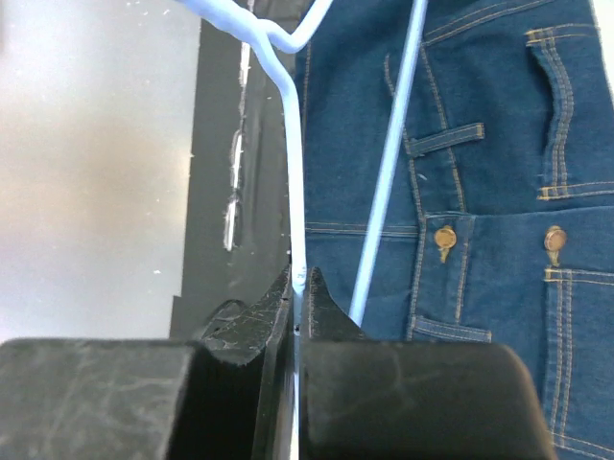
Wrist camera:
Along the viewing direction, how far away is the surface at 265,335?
That's 8.1 cm.

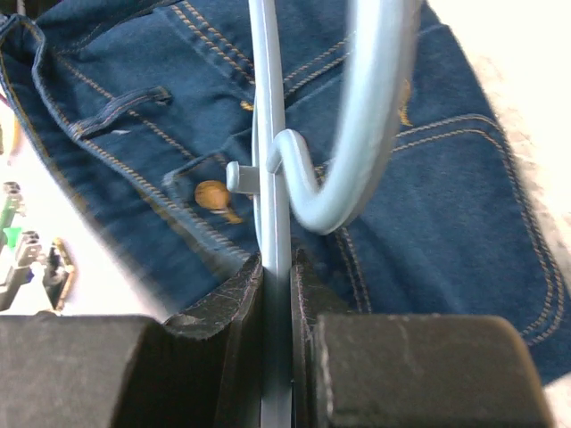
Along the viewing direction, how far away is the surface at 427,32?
That's 19.1 cm.

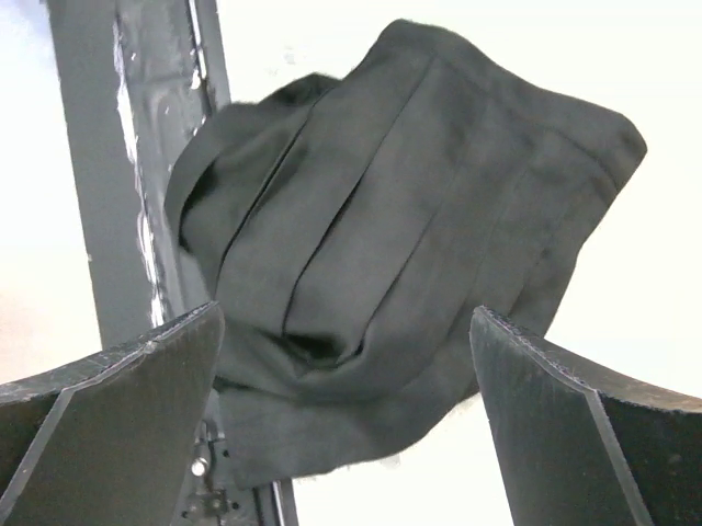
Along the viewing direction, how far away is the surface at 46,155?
That's 36.4 cm.

